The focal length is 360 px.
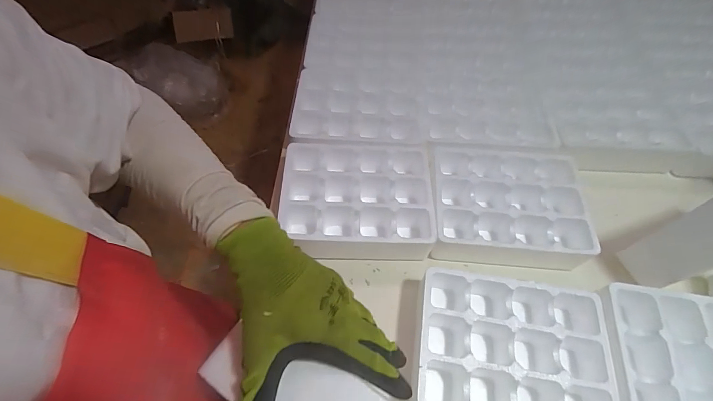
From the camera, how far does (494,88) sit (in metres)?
0.713

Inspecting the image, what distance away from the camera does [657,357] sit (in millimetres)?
460

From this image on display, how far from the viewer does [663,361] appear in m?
0.454

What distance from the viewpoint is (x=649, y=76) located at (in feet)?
2.390

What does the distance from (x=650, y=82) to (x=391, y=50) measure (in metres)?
0.527

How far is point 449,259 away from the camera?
1.927 ft

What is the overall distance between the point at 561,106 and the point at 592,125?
6.7 cm

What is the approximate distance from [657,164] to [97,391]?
2.788ft

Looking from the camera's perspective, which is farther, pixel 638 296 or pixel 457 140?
pixel 457 140

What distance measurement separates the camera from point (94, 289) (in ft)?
0.643

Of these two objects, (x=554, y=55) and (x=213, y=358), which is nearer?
(x=213, y=358)

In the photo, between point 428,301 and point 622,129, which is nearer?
point 428,301

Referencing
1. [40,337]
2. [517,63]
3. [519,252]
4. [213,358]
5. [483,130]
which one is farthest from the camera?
[517,63]

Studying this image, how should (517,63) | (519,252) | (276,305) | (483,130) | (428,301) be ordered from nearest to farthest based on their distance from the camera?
(276,305)
(428,301)
(519,252)
(483,130)
(517,63)

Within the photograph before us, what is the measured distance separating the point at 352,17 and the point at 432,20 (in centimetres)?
18.1

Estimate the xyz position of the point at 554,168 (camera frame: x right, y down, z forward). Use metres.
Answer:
(0.338, -0.054, 0.605)

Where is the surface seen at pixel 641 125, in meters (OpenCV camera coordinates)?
(0.535, -0.142, 0.667)

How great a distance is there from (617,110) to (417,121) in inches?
15.38

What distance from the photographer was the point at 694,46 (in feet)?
2.547

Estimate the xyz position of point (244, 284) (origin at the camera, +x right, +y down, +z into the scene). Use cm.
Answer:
(-8.3, 6.2, 26.2)

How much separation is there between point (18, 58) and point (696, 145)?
0.916 metres

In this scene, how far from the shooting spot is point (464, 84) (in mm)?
709

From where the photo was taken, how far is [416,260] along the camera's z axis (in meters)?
0.587
